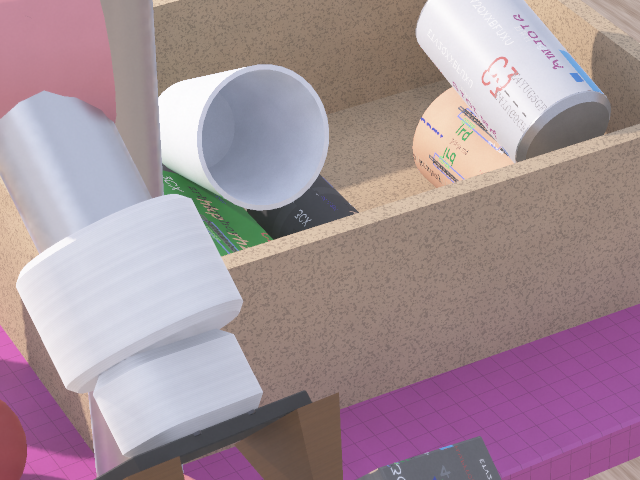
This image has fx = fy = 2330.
### Order the can at 513,74 and the spot at pixel 620,19 by distance to the camera: which is closest?
Options: the spot at pixel 620,19 | the can at 513,74
the can at 513,74

### How far into the scene is the cup at 246,134, counting from the camera?
Options: 68 cm | 141 cm
141 cm

### At what distance from the camera does the spot at pixel 14,279 appear?
Options: 257 cm | 135 cm | 70 cm
135 cm

### Given the spot at pixel 44,269 and the spot at pixel 361,135, return the one closer to the camera.
Options: the spot at pixel 44,269 | the spot at pixel 361,135
the spot at pixel 44,269

